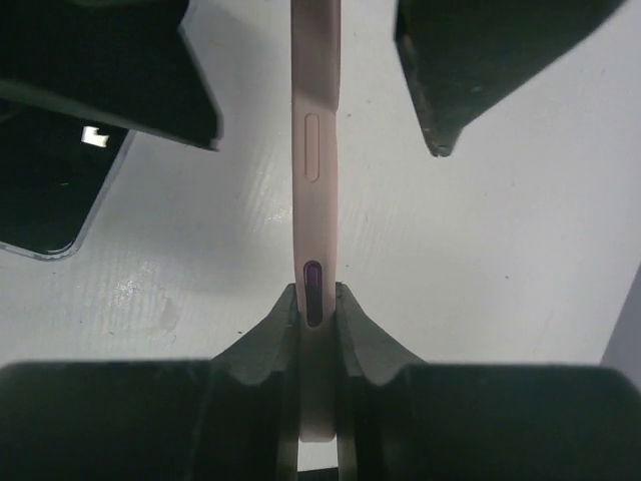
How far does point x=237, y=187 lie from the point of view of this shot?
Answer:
22 cm
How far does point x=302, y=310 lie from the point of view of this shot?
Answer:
11 cm
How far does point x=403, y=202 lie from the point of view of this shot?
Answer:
28 cm
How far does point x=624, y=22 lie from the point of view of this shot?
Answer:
33 cm
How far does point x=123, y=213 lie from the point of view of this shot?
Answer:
20 cm
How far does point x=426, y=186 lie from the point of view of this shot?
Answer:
29 cm
